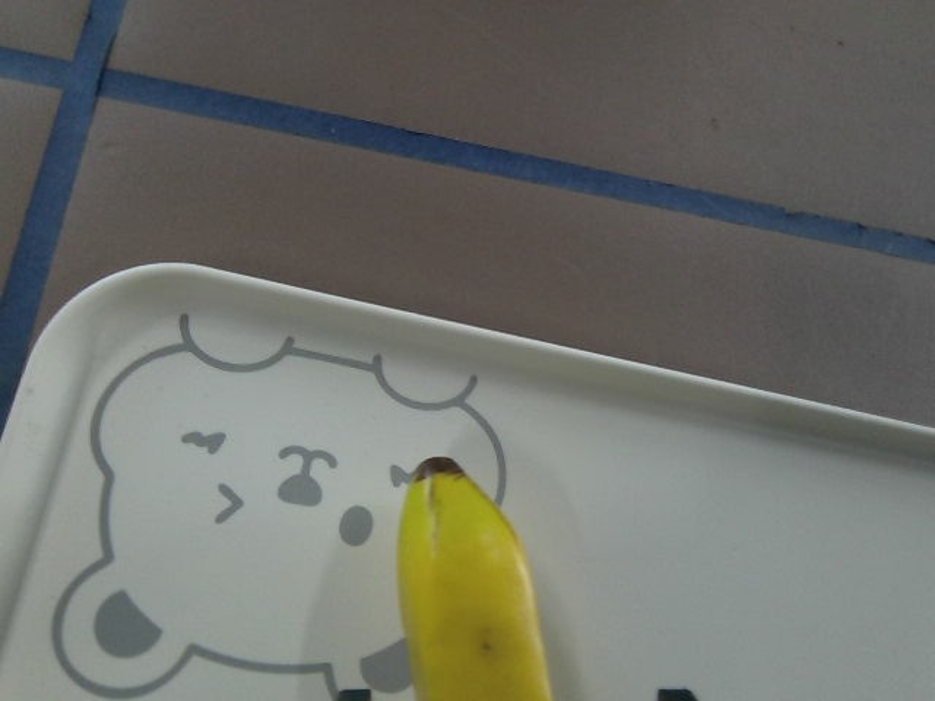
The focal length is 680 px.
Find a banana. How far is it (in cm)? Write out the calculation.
Location: (462, 570)
Opposite edges: (399, 595), (530, 572)
Span in pixels = √((530 - 399)² + (595 - 572)²) = 133 px
True span ≈ 3.2 cm
Depth = focal length · true span / span in pixels = 680 · 3.2 / 133 = 16.4 cm
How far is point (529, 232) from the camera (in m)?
0.220
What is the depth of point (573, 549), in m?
0.198
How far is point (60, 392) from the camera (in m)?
0.177
